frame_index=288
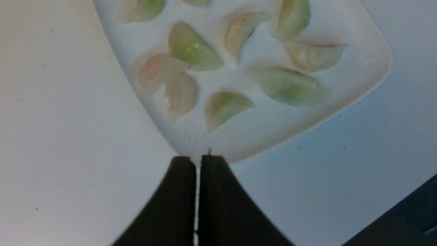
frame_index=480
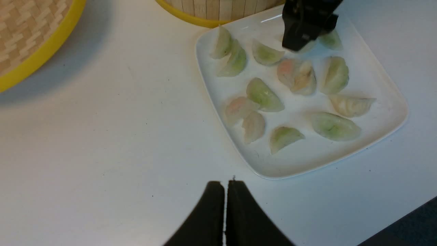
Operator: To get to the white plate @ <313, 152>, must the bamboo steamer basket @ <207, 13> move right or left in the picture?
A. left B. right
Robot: B.
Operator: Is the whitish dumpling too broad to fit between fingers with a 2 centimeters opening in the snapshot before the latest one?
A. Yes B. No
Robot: A.
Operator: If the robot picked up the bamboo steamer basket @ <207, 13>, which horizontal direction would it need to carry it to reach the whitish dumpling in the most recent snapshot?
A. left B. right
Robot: B.
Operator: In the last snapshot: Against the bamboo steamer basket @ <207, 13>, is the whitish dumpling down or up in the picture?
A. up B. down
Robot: B.
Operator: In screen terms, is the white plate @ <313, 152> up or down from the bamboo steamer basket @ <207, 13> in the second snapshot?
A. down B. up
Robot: A.
